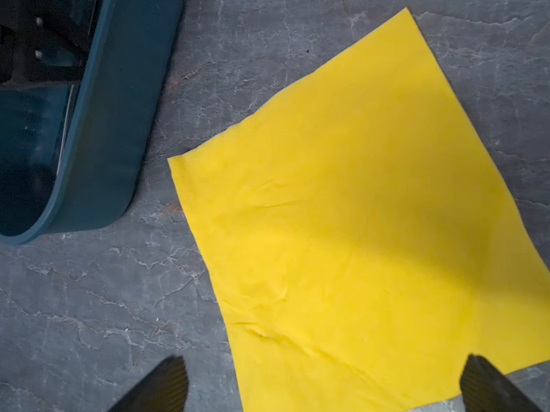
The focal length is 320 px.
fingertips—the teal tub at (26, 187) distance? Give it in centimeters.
34.4cm
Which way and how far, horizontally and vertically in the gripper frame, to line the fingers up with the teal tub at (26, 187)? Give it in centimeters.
left by 27.2cm and down by 4.0cm
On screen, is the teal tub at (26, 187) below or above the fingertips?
above
